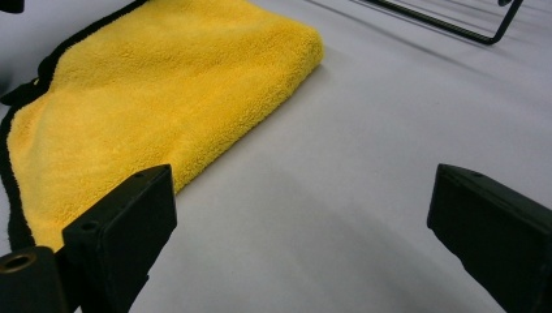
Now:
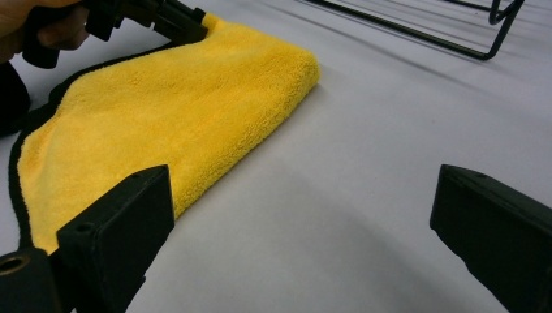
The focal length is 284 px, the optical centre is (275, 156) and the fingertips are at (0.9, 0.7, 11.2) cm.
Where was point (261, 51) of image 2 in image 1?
[263, 26]
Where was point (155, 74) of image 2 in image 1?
[148, 46]
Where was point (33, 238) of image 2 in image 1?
[24, 211]
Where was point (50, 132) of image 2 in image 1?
[41, 107]
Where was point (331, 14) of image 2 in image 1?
out of view
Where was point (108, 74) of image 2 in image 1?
[97, 47]
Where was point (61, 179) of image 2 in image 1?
[54, 153]
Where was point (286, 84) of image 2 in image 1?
[289, 61]
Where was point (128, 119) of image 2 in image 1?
[124, 94]
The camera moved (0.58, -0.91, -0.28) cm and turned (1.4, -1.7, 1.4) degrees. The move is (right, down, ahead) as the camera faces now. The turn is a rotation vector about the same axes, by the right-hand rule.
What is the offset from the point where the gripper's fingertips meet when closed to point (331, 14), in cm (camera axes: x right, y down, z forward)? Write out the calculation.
Match in image 1: out of view, so can't triangulate
Depth: about 24.9 cm
Right of the camera = (x - centre x) * depth / focal length = (331 - 275) * 24.9 / 284 = 4.9 cm
Down from the camera = (y - centre y) * depth / focal length = (14 - 156) * 24.9 / 284 = -12.4 cm
From the fingertips = (right, down, depth) - fingertips = (4.9, -12.4, 24.9) - (0.9, 0.7, 11.2) = (4.0, -13.1, 13.7) cm
Between the fingers? no
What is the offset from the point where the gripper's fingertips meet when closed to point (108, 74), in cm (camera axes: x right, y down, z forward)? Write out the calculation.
Match in image 1: (97, 47)
Lens distortion: small
Corrected for the turn = (97, 47) rotated by (-1.4, 1.7, -1.4) degrees = (108, 61)
Parallax in y = 61 - 74 = -13 px
Pixels from centre = 61 - 156 = -95 px
Depth = (focal length * move down - pixels from centre * move ahead) / parallax = (284 * (-0.91) - (-95) * (-0.28)) / (-13) = (-258.44 - 26.6) / (-13) = -285.04 / (-13) = 21.9 cm
Right of the camera = (x - centre x) * depth / focal length = (108 - 275) * 21.9 / 284 = -12.9 cm
Down from the camera = (y - centre y) * depth / focal length = (74 - 156) * 21.9 / 284 = -6.3 cm
From the fingertips = (right, down, depth) - fingertips = (-12.9, -6.3, 21.9) - (0.9, 0.7, 11.2) = (-13.8, -7.0, 10.7) cm
Between the fingers? no
